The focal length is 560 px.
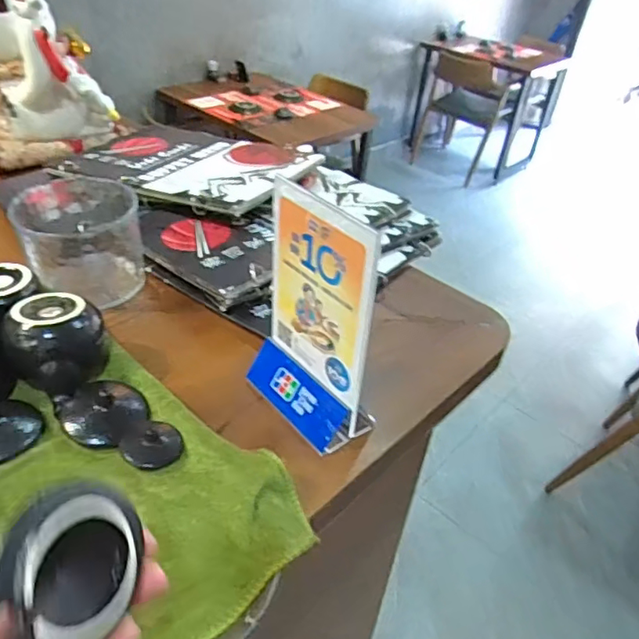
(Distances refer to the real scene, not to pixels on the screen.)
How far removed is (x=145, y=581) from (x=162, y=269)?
406 mm

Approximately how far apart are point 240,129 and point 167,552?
198.0 centimetres

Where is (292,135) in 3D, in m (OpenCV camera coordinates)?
(-0.110, -0.744, 2.275)

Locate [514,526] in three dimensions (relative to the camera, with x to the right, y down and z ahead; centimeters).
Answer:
(60.1, 64.0, 173.3)

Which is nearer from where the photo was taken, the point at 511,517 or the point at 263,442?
the point at 263,442

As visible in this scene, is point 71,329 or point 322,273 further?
point 71,329

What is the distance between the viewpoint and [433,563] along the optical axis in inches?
62.62

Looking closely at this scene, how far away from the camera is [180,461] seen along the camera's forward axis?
40.6 centimetres

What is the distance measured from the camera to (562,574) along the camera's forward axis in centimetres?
164.4

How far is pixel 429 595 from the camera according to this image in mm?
1532

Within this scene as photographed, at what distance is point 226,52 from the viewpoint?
259.0 cm

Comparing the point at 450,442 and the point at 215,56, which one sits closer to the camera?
the point at 450,442

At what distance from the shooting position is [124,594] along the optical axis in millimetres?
212

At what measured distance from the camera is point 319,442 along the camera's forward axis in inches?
17.21

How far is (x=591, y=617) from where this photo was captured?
156.8 cm

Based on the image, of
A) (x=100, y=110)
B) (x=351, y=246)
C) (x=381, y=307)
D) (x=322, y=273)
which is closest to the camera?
(x=351, y=246)

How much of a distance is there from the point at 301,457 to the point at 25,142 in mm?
614

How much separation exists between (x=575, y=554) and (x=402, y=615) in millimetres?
619

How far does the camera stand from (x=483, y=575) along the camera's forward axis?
1.604 m

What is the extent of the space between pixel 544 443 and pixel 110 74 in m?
2.206

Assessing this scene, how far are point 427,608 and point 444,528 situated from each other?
243 millimetres

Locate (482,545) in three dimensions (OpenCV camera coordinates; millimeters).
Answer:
(487, 673, 1672)

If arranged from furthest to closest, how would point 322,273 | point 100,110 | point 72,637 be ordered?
point 100,110, point 322,273, point 72,637
